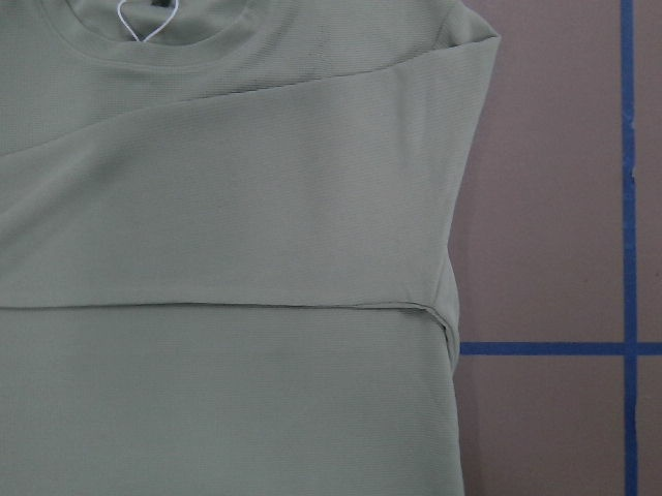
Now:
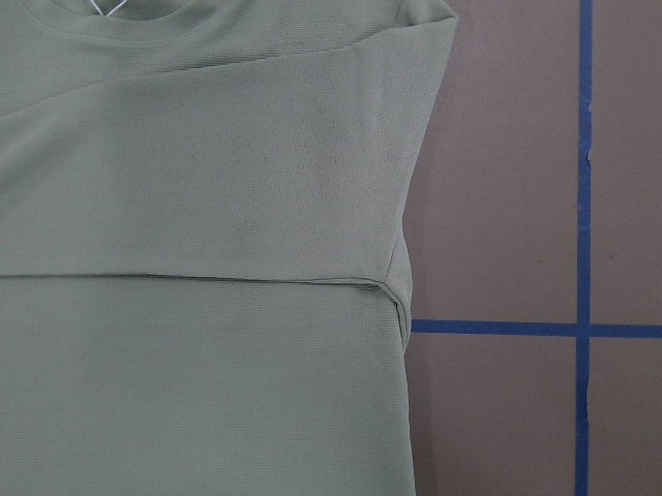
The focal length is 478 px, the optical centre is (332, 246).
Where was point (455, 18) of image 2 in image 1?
[497, 37]
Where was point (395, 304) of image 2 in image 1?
[443, 328]
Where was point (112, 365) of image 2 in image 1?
[159, 395]
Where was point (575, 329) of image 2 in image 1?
[623, 348]
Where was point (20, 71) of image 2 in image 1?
[56, 99]
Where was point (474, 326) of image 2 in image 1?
[521, 347]
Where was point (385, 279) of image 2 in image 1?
[433, 303]
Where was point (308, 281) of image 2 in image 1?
[354, 306]
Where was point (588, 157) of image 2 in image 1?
[632, 175]
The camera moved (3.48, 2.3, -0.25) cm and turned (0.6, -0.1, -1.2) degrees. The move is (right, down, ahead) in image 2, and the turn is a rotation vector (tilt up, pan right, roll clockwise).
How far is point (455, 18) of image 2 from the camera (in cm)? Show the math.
Match in image 1: (497, 37)
Lens distortion: small
With the camera's turn undone = (497, 37) rotated by (-0.6, 0.1, 1.2) degrees = (501, 46)
Parallax in x = 501 - 455 = 46 px
Pixels from centre = 501 - 332 = 169 px
Depth = (focal length · move right - pixels from centre · move ahead) / parallax = (478 · 3.48 - 169 · (-0.25)) / 46 = (1663.44 - (-42.25)) / 46 = 1705.69 / 46 = 37.1 cm
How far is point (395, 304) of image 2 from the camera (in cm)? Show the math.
Match in image 1: (443, 328)
Lens distortion: small
With the camera's turn undone = (443, 328) rotated by (-0.6, 0.1, 1.2) degrees = (442, 336)
Parallax in x = 442 - 395 = 47 px
Pixels from centre = 442 - 332 = 110 px
Depth = (focal length · move right - pixels from centre · move ahead) / parallax = (478 · 3.48 - 110 · (-0.25)) / 47 = (1663.44 - (-27.5)) / 47 = 1690.94 / 47 = 36.0 cm
